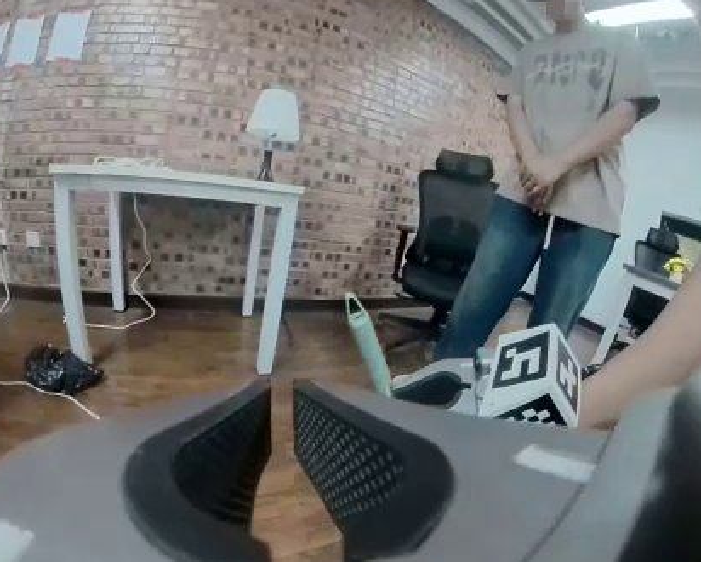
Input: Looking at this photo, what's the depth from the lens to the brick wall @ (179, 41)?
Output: 0.75 m
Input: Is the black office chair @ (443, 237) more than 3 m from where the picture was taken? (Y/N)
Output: N
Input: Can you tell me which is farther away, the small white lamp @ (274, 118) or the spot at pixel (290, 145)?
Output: the spot at pixel (290, 145)
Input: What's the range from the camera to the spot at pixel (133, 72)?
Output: 0.70 m
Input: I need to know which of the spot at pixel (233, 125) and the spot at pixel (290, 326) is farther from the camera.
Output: the spot at pixel (290, 326)
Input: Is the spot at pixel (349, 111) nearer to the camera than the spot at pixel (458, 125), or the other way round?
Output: the spot at pixel (349, 111)
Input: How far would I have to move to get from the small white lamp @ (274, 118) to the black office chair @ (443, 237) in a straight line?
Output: 1.15 m
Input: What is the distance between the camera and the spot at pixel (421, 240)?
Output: 1.55 m
